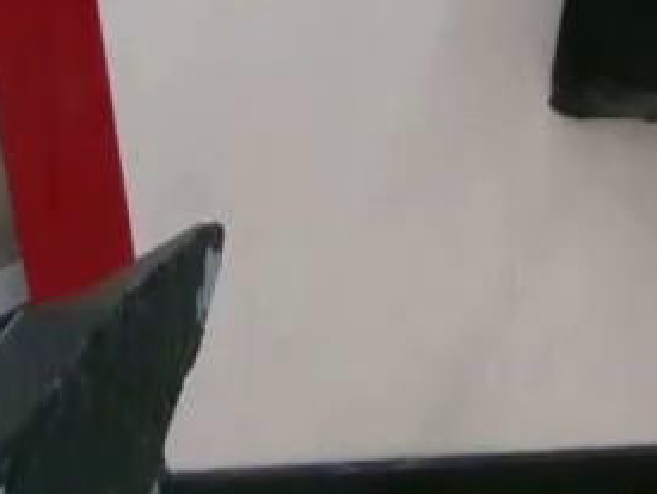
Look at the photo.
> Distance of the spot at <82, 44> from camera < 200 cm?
yep
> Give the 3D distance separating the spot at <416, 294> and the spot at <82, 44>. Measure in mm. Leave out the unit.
379
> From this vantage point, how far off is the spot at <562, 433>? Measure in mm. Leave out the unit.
780
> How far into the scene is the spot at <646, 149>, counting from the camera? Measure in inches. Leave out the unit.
26.2
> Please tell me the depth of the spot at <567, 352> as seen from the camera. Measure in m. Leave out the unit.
0.746
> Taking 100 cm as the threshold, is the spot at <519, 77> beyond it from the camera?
nope
